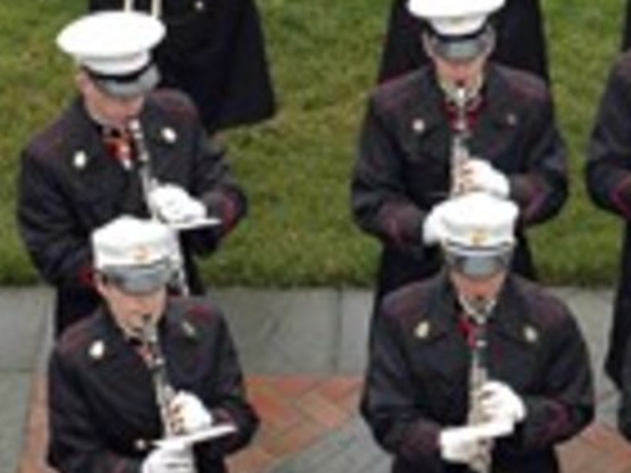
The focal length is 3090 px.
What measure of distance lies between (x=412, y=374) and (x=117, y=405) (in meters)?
1.00

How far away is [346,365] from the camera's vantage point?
13567 mm

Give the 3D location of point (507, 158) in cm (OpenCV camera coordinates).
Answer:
(73, -30, 1178)

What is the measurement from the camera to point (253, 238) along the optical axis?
14.3m

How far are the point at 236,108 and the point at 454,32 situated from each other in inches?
113

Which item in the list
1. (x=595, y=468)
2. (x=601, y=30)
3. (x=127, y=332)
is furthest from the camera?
(x=601, y=30)

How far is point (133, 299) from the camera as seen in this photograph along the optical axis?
10.3 m

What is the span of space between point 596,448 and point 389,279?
1.25 metres

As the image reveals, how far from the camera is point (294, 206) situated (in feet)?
47.8

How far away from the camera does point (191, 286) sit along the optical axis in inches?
491

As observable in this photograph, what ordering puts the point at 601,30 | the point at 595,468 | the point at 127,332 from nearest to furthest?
the point at 127,332 → the point at 595,468 → the point at 601,30

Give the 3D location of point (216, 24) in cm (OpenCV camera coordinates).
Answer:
(-44, -94, 1381)

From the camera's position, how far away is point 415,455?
34.2 ft

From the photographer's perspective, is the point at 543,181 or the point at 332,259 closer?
the point at 543,181

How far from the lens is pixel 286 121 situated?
15.2m

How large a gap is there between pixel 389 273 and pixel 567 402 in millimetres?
2039

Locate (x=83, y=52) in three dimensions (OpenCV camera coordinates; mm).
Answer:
(-840, -670, 11346)

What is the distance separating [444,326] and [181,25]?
362 centimetres

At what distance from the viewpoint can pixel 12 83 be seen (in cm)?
1560

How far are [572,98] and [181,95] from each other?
3.73 m

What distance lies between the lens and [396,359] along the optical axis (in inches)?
415

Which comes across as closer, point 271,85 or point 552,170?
point 552,170

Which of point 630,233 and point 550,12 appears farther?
point 550,12
